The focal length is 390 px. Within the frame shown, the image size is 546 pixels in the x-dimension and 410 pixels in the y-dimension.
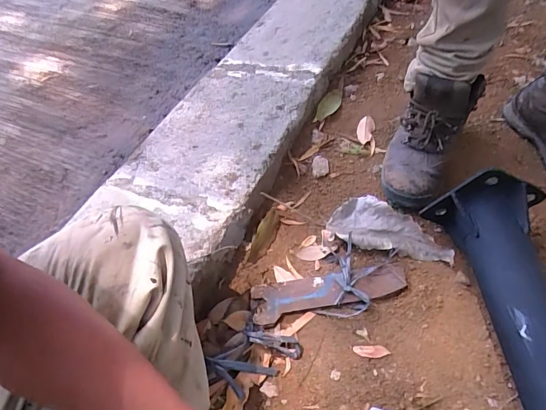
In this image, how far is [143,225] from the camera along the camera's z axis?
42.4cm

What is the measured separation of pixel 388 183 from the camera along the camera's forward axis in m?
0.668

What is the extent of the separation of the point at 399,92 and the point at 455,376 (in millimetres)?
582

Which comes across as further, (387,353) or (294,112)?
(294,112)

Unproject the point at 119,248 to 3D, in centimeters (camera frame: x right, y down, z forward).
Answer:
(-15.8, 4.4, 40.4)

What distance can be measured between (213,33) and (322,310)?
0.814 m

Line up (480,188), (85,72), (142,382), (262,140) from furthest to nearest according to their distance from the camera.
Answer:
1. (85,72)
2. (262,140)
3. (480,188)
4. (142,382)

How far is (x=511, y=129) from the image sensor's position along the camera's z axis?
797 millimetres

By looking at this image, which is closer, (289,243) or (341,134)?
(289,243)

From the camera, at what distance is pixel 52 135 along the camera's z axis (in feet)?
2.852

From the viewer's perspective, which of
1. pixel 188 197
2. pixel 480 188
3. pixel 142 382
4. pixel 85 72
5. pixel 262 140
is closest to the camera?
pixel 142 382

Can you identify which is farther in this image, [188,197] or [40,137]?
[40,137]

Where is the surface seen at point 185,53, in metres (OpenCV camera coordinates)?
(-0.232, -0.401, 1.039)

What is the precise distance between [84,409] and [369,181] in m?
0.574

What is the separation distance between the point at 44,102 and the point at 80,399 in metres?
0.836

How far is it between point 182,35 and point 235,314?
2.632 feet

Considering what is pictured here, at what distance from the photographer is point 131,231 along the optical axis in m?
0.415

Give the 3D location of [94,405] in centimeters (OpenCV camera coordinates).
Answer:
(-14.4, 16.2, 31.6)

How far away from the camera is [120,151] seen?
82.4 centimetres

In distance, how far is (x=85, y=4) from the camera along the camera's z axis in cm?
118.8

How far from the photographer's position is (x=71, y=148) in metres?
0.840

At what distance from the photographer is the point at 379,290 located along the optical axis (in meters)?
0.610

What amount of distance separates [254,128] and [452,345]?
1.609ft
